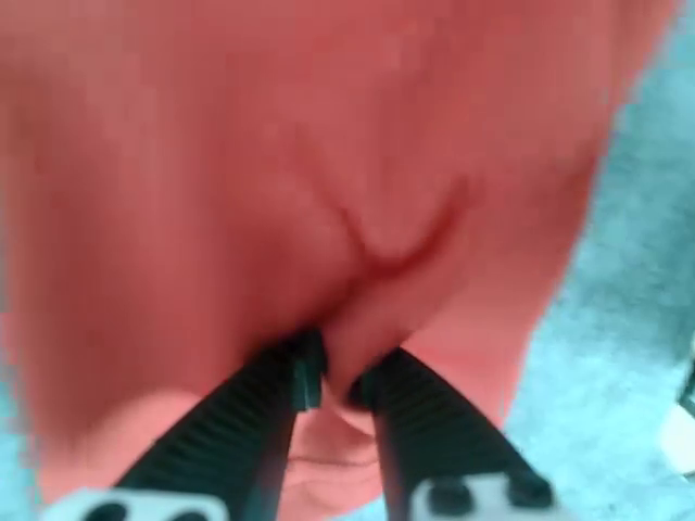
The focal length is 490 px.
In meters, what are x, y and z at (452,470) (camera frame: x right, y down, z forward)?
(0.019, 0.036, 0.082)

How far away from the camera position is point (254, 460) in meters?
0.087

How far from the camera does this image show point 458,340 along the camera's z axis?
151 millimetres

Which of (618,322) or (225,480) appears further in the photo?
(618,322)

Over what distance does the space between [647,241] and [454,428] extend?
11.1 centimetres

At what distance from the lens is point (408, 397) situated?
0.103m

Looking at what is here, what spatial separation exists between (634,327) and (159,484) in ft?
0.573

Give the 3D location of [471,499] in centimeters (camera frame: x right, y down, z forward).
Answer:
(2.0, 3.6, 7.4)

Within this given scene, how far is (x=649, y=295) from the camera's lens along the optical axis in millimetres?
178

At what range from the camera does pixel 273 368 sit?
0.116 m

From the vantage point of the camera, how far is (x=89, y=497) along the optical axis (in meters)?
0.073

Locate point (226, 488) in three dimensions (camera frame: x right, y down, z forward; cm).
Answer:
(-1.8, 3.8, 8.1)

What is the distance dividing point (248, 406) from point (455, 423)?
42mm

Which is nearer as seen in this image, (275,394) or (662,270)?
(275,394)

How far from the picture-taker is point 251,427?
9.6 centimetres

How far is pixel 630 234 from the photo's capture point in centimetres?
15.8

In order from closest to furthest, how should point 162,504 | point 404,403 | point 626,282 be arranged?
1. point 162,504
2. point 404,403
3. point 626,282

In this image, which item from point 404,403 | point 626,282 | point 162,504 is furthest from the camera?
point 626,282

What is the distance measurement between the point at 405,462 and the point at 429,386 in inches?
0.95

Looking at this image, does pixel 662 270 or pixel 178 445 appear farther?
pixel 662 270

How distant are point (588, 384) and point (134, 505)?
0.591 feet

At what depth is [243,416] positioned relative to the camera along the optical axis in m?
0.099

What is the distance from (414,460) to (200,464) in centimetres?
3.7
